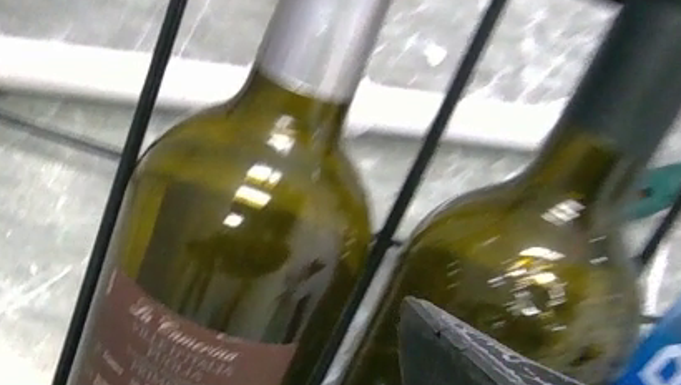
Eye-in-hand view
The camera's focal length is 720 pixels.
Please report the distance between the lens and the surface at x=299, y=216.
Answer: About 18.7 centimetres from the camera.
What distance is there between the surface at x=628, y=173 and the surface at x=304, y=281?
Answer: Approximately 9.5 centimetres.
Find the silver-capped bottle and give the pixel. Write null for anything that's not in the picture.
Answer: x=231, y=258
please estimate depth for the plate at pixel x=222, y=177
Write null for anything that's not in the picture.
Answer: null
